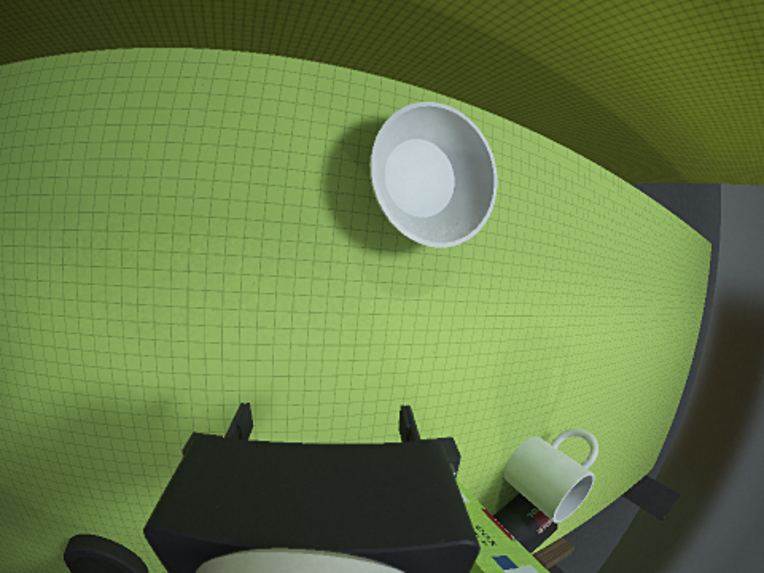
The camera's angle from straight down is 25 degrees.
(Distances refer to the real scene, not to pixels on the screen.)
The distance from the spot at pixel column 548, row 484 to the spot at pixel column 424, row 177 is 0.32 metres.
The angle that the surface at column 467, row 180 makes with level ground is 48 degrees.
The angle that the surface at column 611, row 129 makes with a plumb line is 0 degrees.
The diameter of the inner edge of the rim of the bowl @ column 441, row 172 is 0.09 metres.
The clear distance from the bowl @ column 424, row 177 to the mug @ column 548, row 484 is 0.26 metres.
